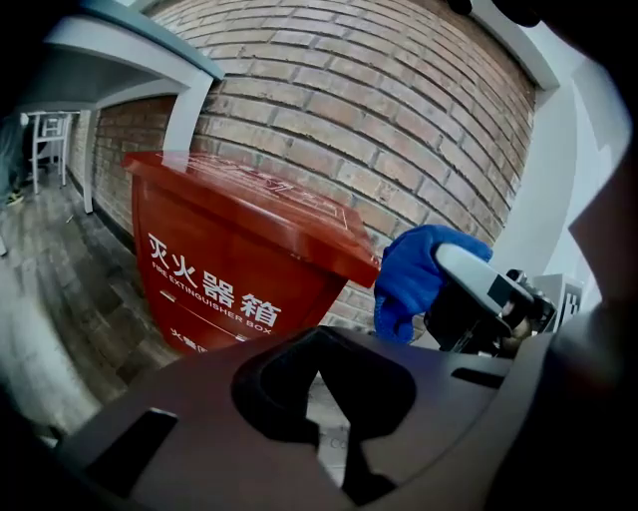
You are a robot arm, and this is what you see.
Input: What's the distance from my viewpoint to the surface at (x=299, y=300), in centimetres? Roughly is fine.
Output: 15 centimetres.
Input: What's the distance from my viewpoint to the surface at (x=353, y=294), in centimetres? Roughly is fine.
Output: 44 centimetres.
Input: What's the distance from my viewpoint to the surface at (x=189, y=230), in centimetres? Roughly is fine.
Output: 13 centimetres.
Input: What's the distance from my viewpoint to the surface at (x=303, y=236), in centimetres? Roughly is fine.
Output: 11 centimetres.
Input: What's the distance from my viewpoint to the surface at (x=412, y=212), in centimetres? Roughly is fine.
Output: 33 centimetres.
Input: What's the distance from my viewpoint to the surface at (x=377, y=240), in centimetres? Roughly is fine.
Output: 36 centimetres.
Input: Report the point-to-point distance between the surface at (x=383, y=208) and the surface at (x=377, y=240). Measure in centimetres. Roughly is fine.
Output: 8 centimetres.
